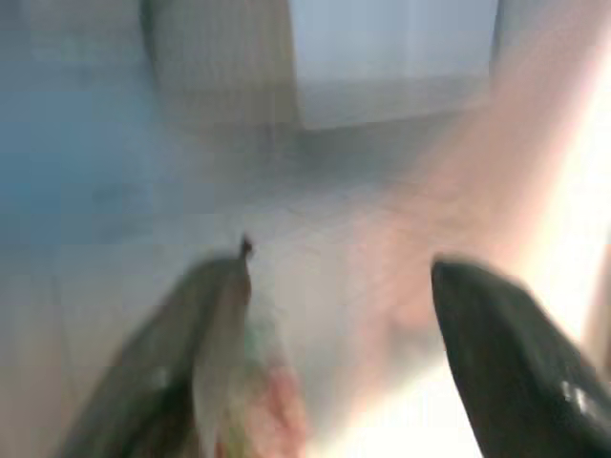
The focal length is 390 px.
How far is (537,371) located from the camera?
60 mm

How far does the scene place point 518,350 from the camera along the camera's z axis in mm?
64

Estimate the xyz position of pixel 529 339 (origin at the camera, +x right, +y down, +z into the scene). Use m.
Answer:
(0.036, 0.018, 0.063)

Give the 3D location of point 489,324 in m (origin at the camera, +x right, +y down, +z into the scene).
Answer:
(0.033, 0.018, 0.070)

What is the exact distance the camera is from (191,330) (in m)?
0.06

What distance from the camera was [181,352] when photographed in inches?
2.40

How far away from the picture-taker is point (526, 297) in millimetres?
72

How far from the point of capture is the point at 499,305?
6.9cm

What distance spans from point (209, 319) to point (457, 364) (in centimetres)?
5.4

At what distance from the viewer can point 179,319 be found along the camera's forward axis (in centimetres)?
6.6

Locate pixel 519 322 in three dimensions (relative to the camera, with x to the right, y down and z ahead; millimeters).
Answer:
(36, 16, 66)

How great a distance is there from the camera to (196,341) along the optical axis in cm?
6.3

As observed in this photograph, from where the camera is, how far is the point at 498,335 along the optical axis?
0.07 meters
